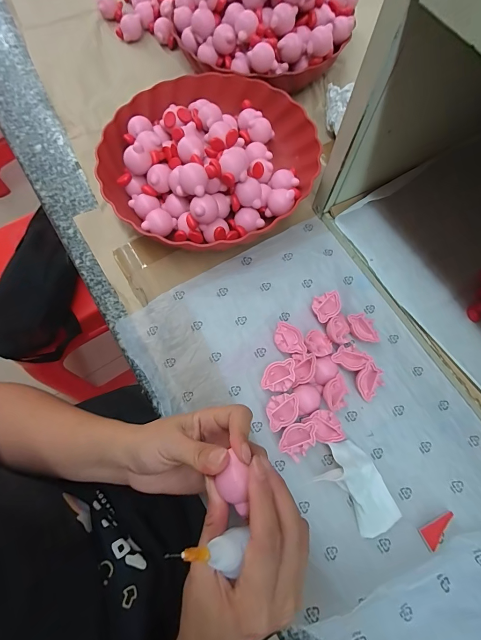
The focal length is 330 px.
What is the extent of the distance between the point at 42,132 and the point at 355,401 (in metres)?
0.512

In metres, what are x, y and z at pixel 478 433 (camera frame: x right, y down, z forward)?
(0.223, 0.107, 0.306)

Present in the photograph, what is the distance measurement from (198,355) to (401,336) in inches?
8.25

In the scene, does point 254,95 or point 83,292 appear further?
point 83,292

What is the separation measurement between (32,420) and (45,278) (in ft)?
1.127

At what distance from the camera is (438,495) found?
0.939 feet

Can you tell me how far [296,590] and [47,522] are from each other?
172mm

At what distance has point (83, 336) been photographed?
66.8cm

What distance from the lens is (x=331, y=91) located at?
418 millimetres

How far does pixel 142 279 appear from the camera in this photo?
359 millimetres

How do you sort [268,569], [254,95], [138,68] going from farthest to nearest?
1. [138,68]
2. [254,95]
3. [268,569]

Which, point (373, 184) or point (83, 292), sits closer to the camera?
point (373, 184)

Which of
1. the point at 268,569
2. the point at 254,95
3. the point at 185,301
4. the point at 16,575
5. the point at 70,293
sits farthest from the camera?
the point at 70,293

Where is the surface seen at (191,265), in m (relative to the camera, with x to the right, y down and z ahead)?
(-0.054, -0.060, 0.359)

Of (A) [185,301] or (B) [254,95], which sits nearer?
(A) [185,301]

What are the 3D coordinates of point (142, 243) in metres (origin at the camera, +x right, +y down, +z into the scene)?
(-0.113, -0.089, 0.377)

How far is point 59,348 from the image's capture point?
622mm

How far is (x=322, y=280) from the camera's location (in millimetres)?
355

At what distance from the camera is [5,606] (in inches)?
7.20

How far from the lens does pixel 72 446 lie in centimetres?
27.8

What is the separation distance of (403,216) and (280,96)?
20.7 centimetres

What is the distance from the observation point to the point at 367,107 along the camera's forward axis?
0.820 ft

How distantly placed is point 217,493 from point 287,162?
37.7cm
